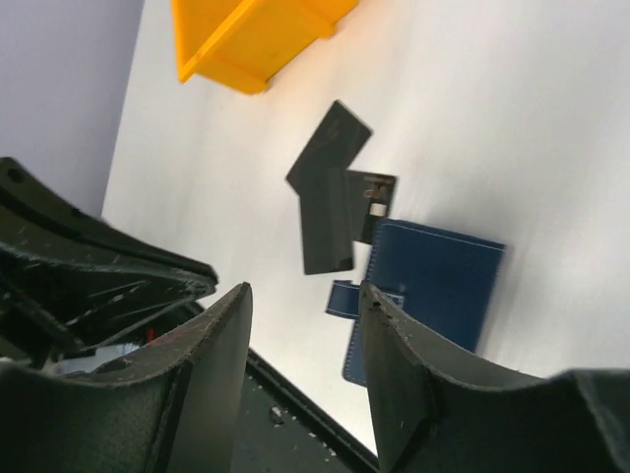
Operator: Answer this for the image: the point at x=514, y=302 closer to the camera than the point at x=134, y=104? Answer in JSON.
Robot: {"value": true}
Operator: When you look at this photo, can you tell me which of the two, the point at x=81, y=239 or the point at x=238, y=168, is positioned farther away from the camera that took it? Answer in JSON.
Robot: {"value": "point at x=238, y=168"}
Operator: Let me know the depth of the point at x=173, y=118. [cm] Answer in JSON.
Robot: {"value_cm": 51.0}
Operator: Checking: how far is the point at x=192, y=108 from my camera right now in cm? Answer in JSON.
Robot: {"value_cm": 48.0}
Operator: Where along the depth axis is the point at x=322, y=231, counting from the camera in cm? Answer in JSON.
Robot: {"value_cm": 32.2}
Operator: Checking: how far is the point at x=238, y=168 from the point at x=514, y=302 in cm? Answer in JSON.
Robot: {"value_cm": 29.0}
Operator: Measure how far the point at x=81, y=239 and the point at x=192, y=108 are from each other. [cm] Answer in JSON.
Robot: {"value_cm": 32.9}
